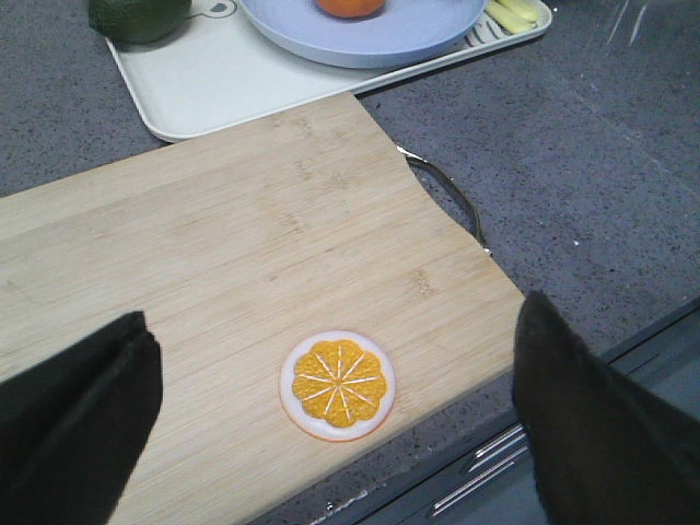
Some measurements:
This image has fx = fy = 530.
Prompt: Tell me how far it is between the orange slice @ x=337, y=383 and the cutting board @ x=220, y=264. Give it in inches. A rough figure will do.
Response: 4 in.

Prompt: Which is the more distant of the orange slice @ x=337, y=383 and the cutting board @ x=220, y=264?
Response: The cutting board.

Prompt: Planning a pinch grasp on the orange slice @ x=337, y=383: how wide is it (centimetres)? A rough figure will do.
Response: 6 cm.

